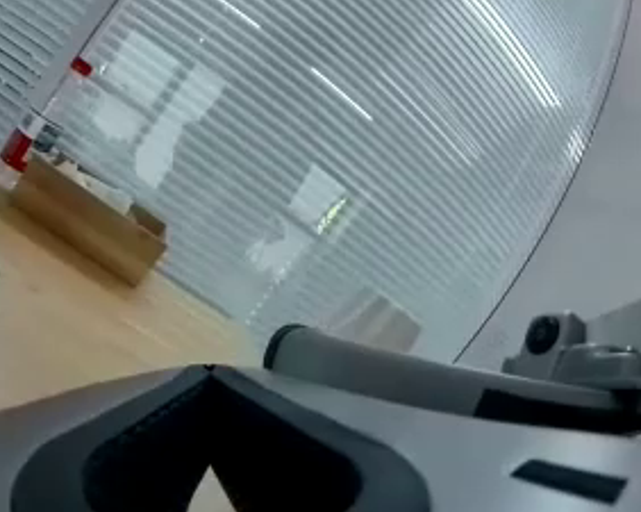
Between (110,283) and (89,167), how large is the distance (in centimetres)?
23.2

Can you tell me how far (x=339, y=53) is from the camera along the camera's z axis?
0.574 m

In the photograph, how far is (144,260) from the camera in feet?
1.436

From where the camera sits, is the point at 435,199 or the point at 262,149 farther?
the point at 435,199

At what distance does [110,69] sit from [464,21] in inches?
28.37

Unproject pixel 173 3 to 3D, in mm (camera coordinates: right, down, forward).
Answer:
(-220, -422, 440)

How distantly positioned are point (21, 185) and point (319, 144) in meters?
0.496

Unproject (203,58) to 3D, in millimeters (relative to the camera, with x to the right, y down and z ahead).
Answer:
(-180, -332, 490)

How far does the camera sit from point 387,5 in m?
0.578

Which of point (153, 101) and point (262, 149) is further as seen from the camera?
point (262, 149)

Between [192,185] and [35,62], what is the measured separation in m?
0.348

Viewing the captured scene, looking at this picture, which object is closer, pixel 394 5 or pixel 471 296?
pixel 394 5

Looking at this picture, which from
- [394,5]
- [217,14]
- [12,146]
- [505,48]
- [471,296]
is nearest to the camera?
[12,146]

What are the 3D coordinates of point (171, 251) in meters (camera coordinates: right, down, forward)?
(-0.264, -0.004, 0.579)

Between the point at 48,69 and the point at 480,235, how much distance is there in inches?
37.01

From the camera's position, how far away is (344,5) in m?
0.548

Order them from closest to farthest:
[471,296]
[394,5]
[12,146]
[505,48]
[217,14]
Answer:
[12,146] < [217,14] < [394,5] < [505,48] < [471,296]

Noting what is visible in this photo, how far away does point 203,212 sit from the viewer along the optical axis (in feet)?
1.894

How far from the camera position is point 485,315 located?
901 millimetres

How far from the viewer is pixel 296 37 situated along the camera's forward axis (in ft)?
1.761

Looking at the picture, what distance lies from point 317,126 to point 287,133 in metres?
0.057

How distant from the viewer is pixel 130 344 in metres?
0.334

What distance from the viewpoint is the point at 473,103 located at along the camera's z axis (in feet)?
2.327
